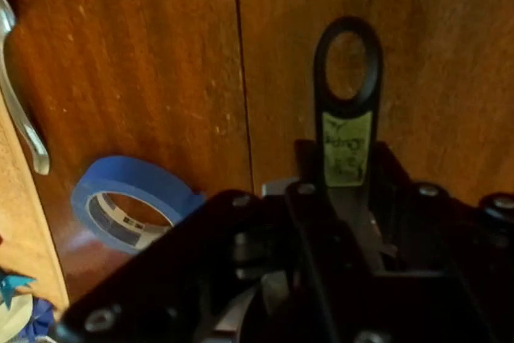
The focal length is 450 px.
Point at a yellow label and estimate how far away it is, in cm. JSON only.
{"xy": [348, 132], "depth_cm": 15.2}
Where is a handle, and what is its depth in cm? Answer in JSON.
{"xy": [41, 161], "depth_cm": 37.6}
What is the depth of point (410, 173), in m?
0.284
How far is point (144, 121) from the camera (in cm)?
31.8
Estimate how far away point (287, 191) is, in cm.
12.8
